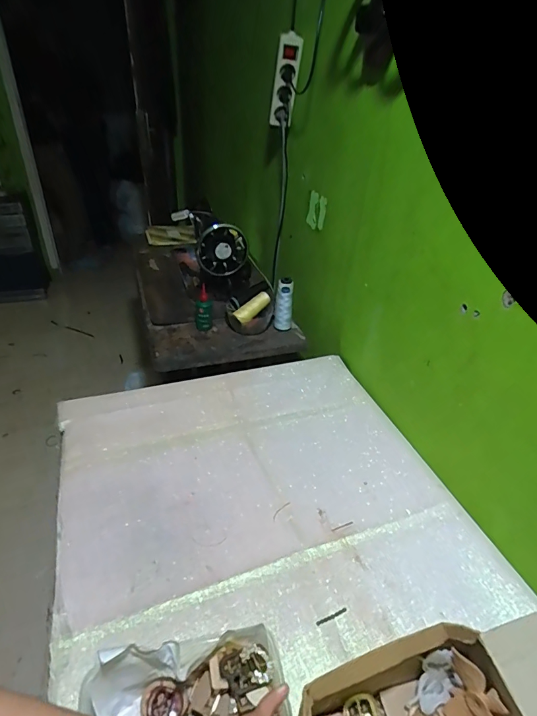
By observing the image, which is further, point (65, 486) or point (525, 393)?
point (65, 486)

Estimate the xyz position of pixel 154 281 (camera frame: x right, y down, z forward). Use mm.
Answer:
(-355, -236, 1270)

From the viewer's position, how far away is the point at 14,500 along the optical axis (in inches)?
56.92

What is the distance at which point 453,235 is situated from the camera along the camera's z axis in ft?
1.893

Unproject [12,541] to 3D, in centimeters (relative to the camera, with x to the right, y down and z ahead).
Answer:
(-82.3, 59.2, 131.9)

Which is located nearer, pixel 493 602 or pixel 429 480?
pixel 493 602

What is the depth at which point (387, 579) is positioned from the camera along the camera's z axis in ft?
1.830

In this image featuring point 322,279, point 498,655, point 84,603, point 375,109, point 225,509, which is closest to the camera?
point 498,655

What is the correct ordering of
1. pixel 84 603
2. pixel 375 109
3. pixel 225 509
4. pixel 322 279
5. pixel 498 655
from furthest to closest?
pixel 322 279 > pixel 375 109 > pixel 225 509 > pixel 84 603 > pixel 498 655

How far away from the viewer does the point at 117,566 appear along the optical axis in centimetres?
55.4

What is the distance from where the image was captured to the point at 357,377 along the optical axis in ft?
2.942

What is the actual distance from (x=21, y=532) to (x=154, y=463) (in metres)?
0.967

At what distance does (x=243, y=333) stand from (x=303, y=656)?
2.281 feet

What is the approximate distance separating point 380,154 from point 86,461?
72.7 cm

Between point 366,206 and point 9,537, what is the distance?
145.6 cm

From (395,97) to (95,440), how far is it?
75.1cm

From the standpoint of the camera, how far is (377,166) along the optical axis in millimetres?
723

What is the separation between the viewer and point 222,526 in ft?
1.996

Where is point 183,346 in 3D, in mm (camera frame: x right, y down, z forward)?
(-207, -28, 1002)

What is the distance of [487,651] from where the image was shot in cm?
38.5

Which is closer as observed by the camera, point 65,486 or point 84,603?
point 84,603

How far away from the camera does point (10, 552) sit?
50.80 inches

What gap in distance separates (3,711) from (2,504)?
55.23 inches
